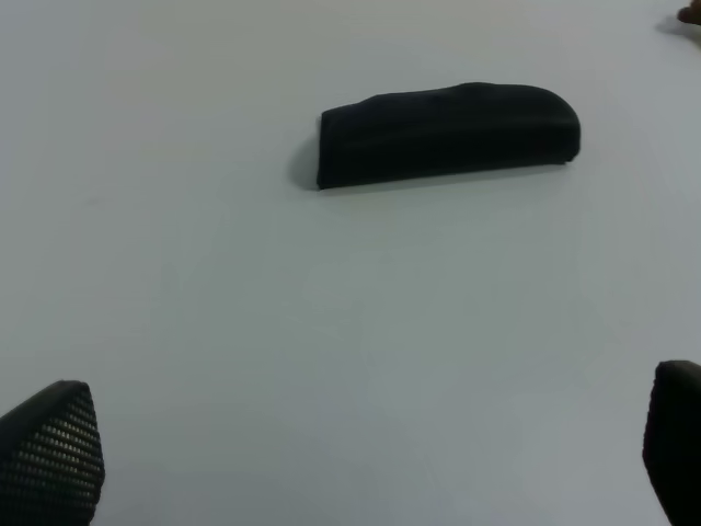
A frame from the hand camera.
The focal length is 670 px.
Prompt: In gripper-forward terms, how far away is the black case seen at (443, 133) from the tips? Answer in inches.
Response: 13.3 in

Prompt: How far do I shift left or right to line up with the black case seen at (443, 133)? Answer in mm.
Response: Right: 59 mm

